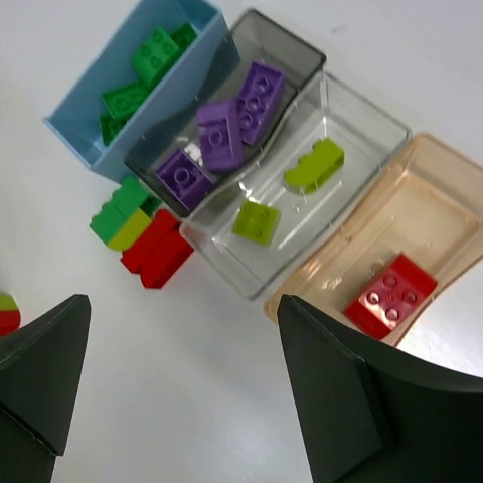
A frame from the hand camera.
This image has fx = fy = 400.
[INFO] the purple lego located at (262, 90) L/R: Right
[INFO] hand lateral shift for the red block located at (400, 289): 0.148m right
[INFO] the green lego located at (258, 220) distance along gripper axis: 0.151m
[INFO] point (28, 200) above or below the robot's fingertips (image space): Above
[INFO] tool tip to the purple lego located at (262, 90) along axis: 0.242m
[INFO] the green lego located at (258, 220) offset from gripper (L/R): 0.061m right
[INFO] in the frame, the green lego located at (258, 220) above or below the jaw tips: Above
